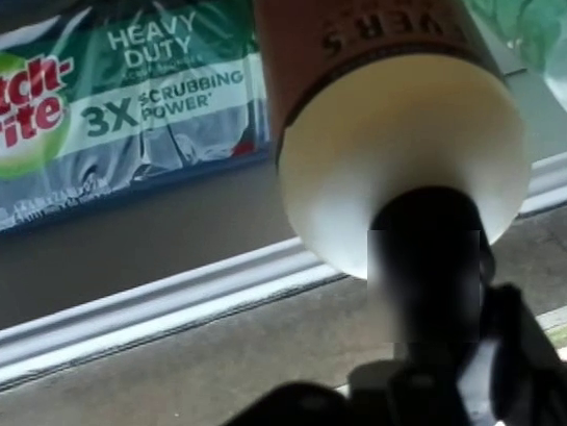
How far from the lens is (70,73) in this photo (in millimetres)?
272

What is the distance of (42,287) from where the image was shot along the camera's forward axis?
30.4cm

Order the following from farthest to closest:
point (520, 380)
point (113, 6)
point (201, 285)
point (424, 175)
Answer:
point (201, 285)
point (113, 6)
point (424, 175)
point (520, 380)

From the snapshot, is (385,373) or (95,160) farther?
(95,160)

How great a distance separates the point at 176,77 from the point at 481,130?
0.492 ft

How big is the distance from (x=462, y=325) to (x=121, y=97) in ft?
0.58

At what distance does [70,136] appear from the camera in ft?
0.94

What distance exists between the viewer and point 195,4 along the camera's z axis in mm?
276

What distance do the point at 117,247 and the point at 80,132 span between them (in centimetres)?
5.1

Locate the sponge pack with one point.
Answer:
(71, 111)

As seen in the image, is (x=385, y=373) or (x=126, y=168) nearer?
(x=385, y=373)

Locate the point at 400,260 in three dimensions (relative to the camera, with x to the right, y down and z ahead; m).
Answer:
(0.024, 0.010, 0.155)

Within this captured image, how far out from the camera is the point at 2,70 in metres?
0.26

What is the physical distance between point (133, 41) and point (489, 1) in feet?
0.40

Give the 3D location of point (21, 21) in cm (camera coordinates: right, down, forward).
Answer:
(-8.5, -6.2, 25.9)

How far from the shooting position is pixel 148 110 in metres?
0.29

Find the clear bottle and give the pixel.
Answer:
(561, 10)

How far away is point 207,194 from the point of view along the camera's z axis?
0.33 metres

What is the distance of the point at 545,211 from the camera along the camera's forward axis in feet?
1.09
